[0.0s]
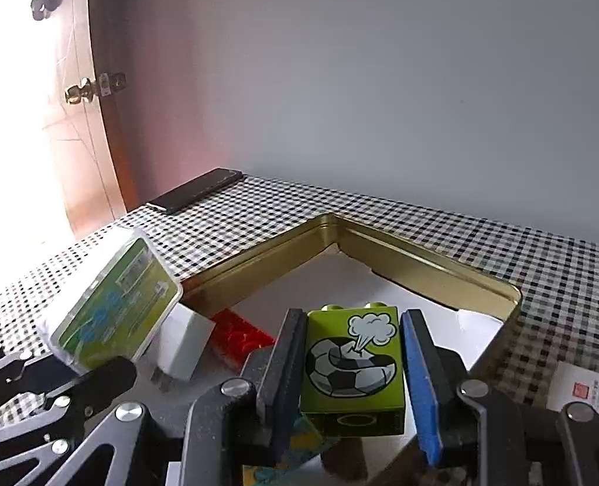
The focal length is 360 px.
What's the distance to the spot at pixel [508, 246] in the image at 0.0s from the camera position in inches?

12.9 inches

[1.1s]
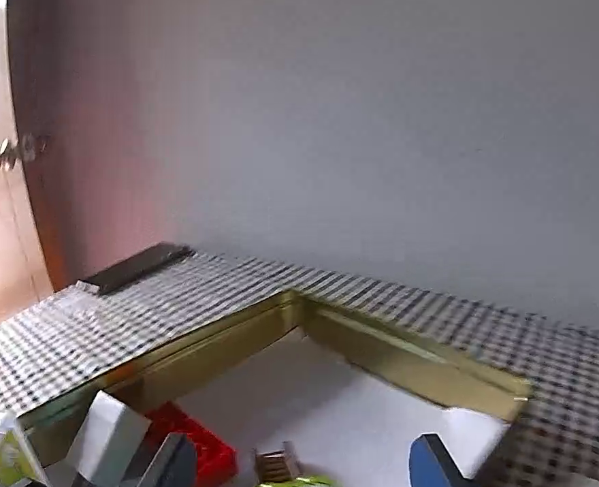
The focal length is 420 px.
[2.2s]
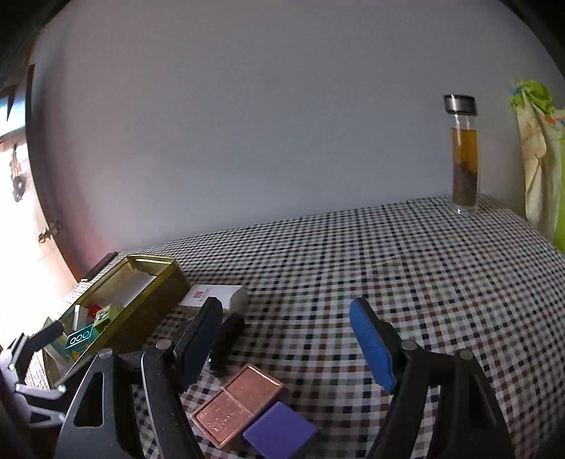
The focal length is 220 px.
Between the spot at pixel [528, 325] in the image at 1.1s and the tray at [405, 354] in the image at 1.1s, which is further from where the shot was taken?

the spot at pixel [528, 325] in the image at 1.1s

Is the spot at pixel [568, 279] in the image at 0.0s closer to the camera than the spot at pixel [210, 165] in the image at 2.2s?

yes

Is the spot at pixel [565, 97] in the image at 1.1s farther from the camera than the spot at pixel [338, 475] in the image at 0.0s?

yes

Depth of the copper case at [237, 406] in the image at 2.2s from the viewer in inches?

4.8 inches

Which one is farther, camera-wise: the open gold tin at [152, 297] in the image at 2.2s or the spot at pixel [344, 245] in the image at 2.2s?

the spot at pixel [344, 245] in the image at 2.2s

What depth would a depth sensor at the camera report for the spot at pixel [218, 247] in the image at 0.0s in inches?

15.8 inches

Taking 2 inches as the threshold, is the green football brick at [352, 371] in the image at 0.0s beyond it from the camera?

yes

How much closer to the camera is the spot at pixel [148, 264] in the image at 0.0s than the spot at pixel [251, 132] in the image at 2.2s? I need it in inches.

8.0 inches

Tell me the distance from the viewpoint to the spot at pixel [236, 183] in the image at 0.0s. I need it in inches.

22.6 inches

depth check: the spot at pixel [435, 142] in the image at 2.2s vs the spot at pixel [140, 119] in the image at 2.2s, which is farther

the spot at pixel [140, 119] in the image at 2.2s

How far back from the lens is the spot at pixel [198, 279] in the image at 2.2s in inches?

12.6 inches

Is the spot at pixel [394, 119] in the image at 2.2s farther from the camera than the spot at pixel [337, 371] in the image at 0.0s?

yes

